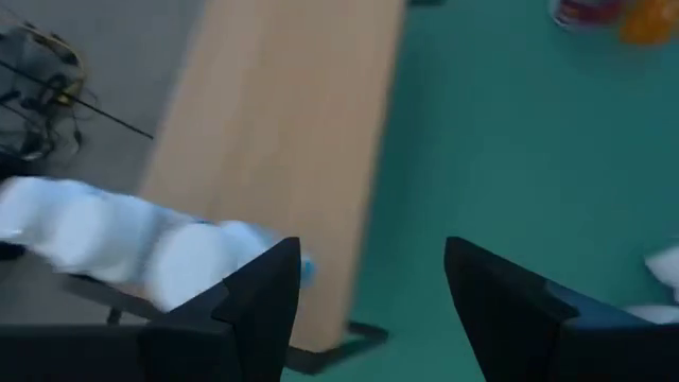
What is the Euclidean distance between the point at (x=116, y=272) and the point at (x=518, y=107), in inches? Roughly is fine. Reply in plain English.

Best guess: 14 inches.

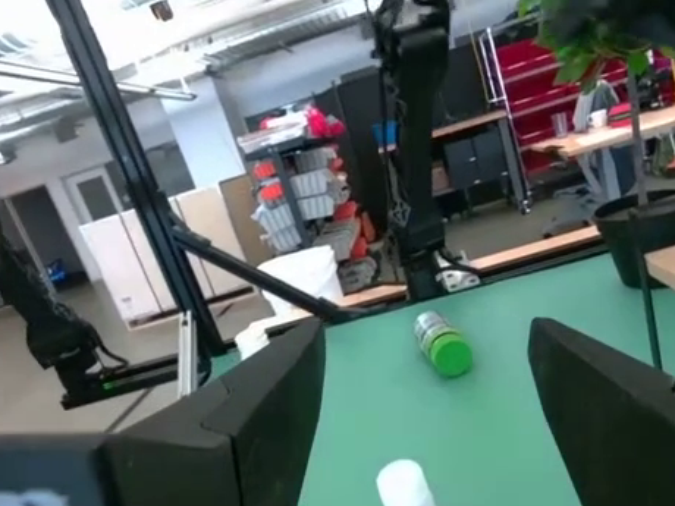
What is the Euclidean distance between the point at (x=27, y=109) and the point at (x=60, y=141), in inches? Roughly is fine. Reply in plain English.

Best guess: 14 inches.

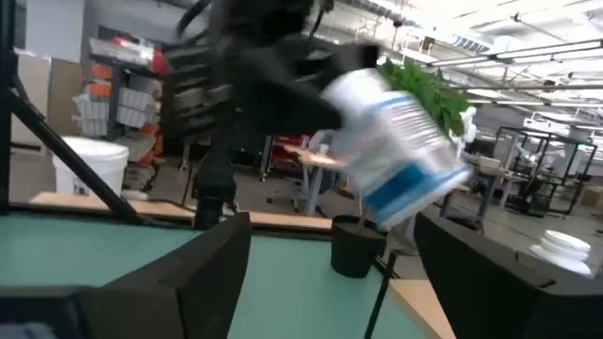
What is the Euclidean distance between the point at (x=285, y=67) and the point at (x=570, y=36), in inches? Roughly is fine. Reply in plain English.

Best guess: 219 inches.

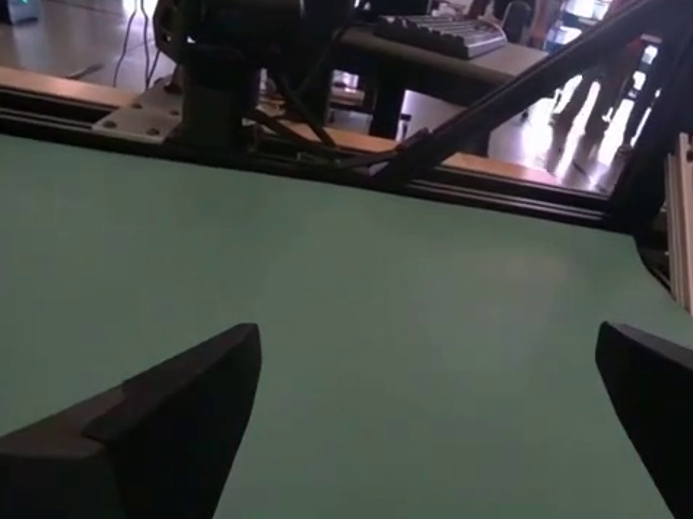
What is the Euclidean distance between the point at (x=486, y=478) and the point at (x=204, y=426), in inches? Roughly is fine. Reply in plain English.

Best guess: 6 inches.

